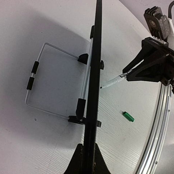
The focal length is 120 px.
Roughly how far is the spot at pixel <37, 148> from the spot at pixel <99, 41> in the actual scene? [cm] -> 23
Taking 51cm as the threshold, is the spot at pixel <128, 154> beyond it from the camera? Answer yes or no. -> No
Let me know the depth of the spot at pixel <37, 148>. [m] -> 0.21
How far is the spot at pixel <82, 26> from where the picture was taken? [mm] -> 368
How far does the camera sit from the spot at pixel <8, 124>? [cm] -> 20
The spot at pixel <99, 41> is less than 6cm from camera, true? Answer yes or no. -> No
